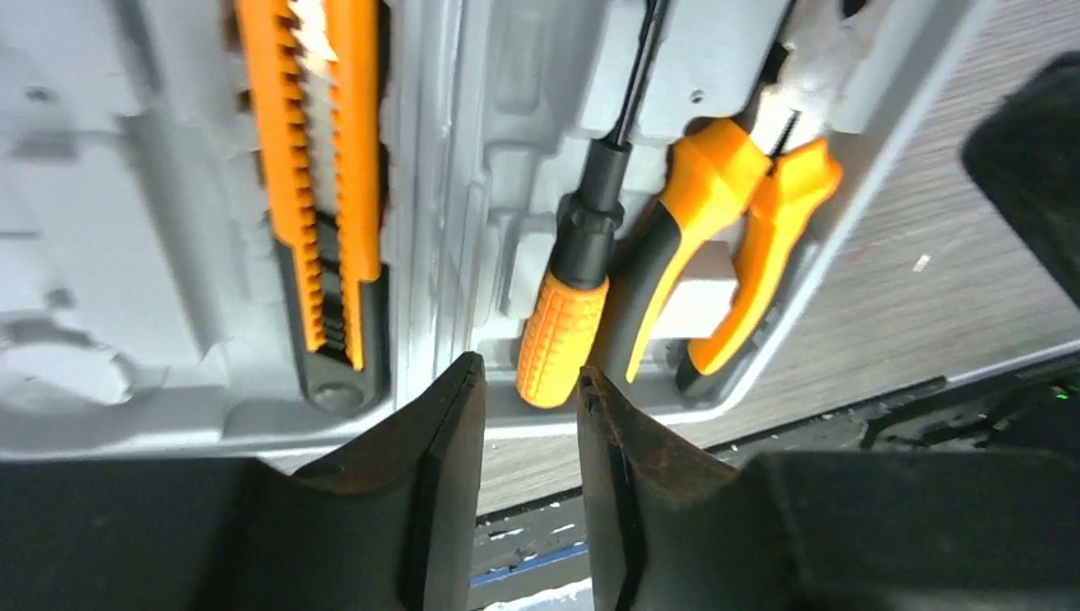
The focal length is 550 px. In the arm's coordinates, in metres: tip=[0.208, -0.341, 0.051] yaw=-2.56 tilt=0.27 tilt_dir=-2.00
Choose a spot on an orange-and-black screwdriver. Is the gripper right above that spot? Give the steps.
Orange-and-black screwdriver: pixel (567, 298)
Spot straight below the gripper: (511, 319)
Error right in the picture ≈ 0.015 m
Error up in the picture ≈ 0.010 m
Picture right, in the arm's axes = (cos(yaw), sin(yaw)) = (cos(-2.56), sin(-2.56)) = (-0.836, -0.549)
Picture up, in the arm's axes = (-sin(yaw), cos(yaw)) = (0.549, -0.836)
Move = error right × picture right + error up × picture up = 0.015 × (-0.836, -0.549) + 0.010 × (0.549, -0.836) = (-0.007, -0.017) m
Target = tip + move = (0.208, -0.341) + (-0.007, -0.017) = (0.201, -0.358) m
Length of the move = √((-0.007)² + (-0.017)²) = 0.018 m
Lined up (within 0.02 m)? 0.018 < 0.02, so yes
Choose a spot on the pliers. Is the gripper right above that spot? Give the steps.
Pliers: pixel (708, 176)
Spot straight below the gripper: (511, 319)
Error right in the picture ≈ 0.050 m
Error up in the picture ≈ 0.046 m
Picture right, in the arm's axes = (cos(yaw), sin(yaw)) = (cos(-2.56), sin(-2.56)) = (-0.836, -0.549)
Picture up, in the arm's axes = (-sin(yaw), cos(yaw)) = (0.549, -0.836)
Move = error right × picture right + error up × picture up = 0.050 × (-0.836, -0.549) + 0.046 × (0.549, -0.836) = (-0.017, -0.066) m
Target = tip + move = (0.208, -0.341) + (-0.017, -0.066) = (0.191, -0.407) m
Length of the move = √((-0.017)² + (-0.066)²) = 0.068 m
Lined up (within 0.02 m)? 0.068 ≥ 0.02, so no
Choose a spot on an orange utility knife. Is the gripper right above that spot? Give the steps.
Orange utility knife: pixel (327, 191)
Spot straight below the gripper: (511, 319)
Error right in the picture ≈ -0.042 m
Error up in the picture ≈ 0.048 m
Picture right, in the arm's axes = (cos(yaw), sin(yaw)) = (cos(-2.56), sin(-2.56)) = (-0.836, -0.549)
Picture up, in the arm's axes = (-sin(yaw), cos(yaw)) = (0.549, -0.836)
Move = error right × picture right + error up × picture up = -0.042 × (-0.836, -0.549) + 0.048 × (0.549, -0.836) = (0.061, -0.017) m
Target = tip + move = (0.208, -0.341) + (0.061, -0.017) = (0.269, -0.358) m
Length of the move = √(0.061² + (-0.017)²) = 0.063 m
Lined up (within 0.02 m)? 0.063 ≥ 0.02, so no
